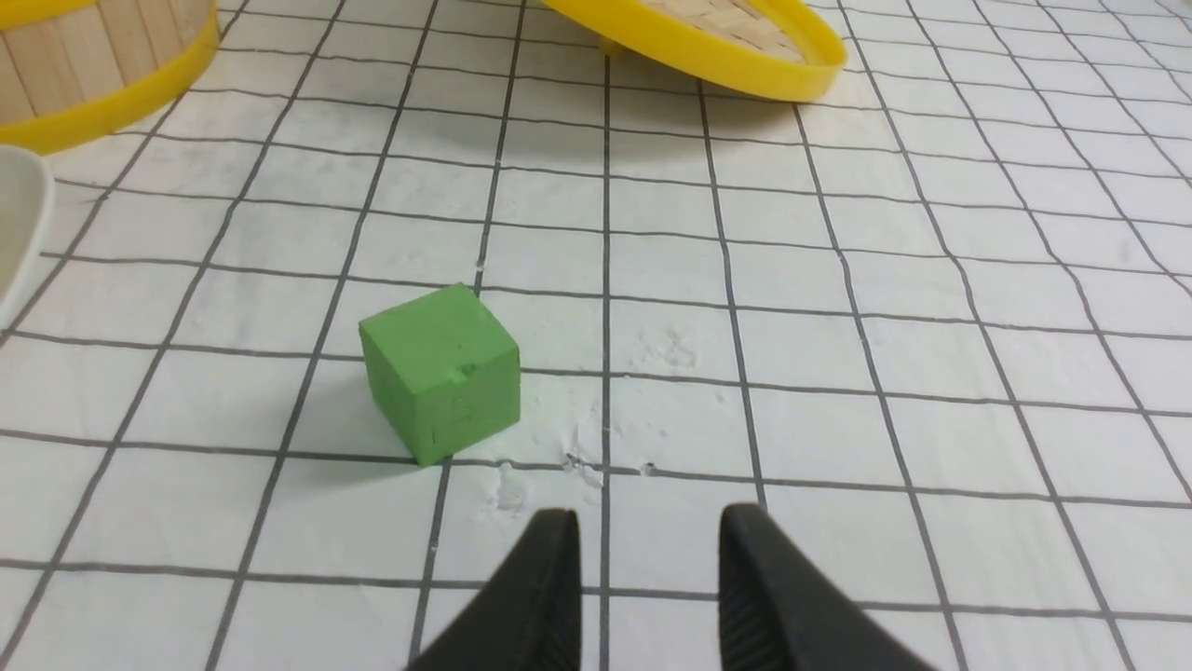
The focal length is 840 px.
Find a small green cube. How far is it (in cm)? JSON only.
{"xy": [440, 372], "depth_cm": 23.2}
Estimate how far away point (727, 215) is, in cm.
35.9
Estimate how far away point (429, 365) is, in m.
0.233
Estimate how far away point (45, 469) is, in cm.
23.9
